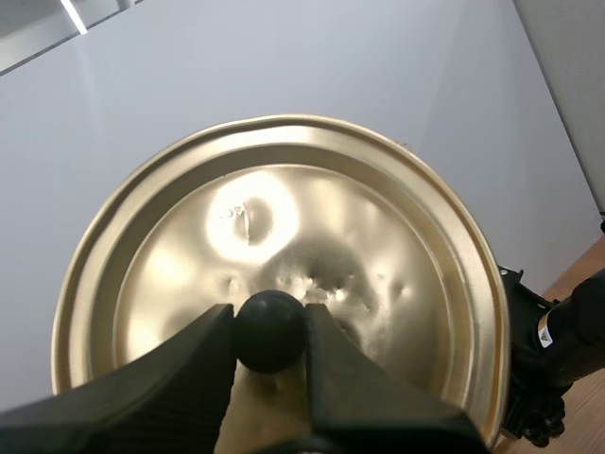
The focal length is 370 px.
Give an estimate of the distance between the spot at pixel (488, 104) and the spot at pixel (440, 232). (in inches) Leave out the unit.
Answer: 24.1
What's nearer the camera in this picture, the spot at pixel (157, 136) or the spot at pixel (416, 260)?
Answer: spot at pixel (416, 260)
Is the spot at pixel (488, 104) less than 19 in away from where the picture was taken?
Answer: No
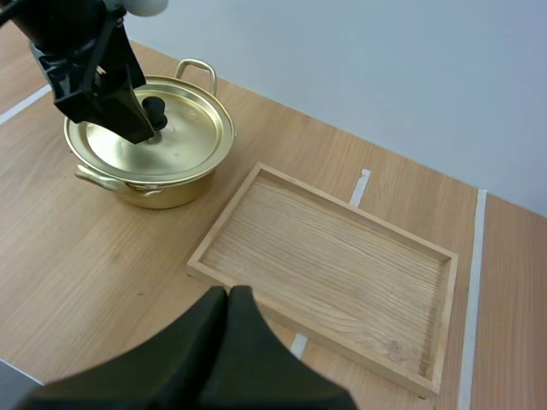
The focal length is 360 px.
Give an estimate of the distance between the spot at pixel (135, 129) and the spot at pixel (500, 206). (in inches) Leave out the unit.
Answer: 18.8
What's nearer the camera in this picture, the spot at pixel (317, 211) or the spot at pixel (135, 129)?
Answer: spot at pixel (135, 129)
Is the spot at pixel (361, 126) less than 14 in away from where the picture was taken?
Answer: No
